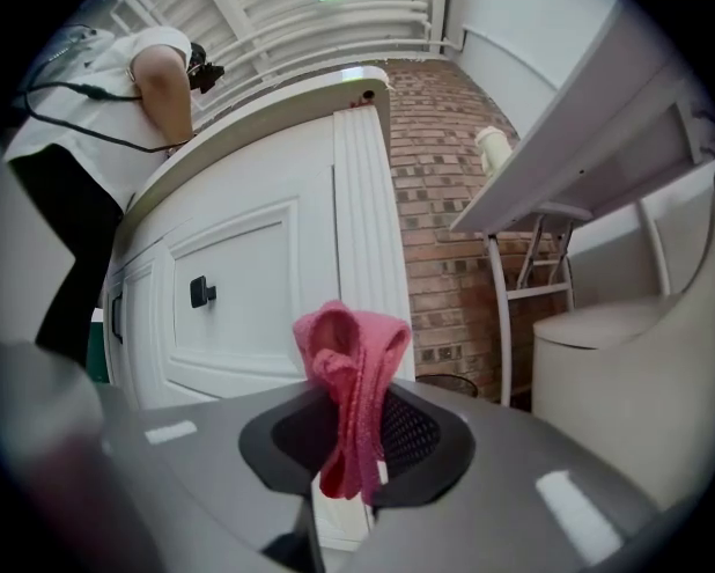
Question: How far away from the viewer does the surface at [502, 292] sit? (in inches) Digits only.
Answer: 17.0

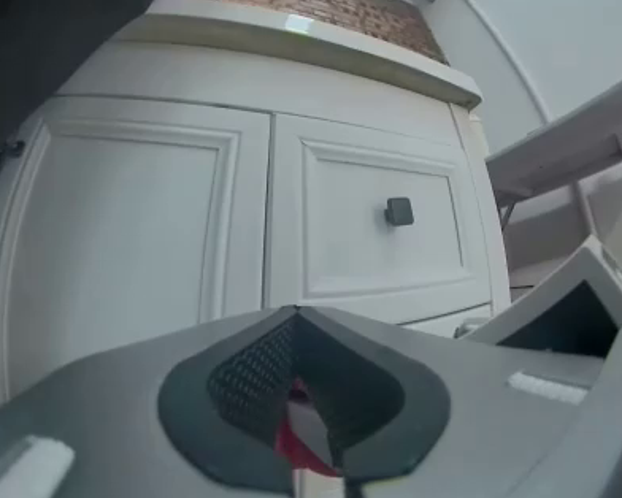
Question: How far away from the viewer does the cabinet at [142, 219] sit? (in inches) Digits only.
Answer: 7.1

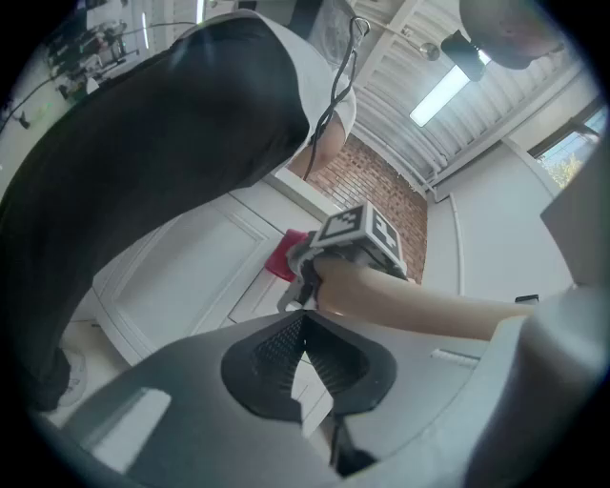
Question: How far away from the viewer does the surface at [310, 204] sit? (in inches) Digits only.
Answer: 14.2

